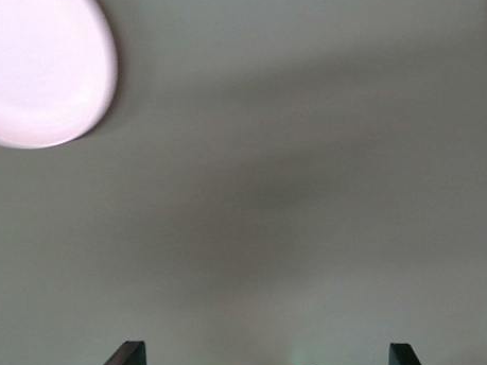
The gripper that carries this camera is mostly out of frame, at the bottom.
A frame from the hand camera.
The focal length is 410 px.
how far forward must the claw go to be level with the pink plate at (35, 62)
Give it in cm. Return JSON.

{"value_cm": 26.6}

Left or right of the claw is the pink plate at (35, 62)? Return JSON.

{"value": "left"}

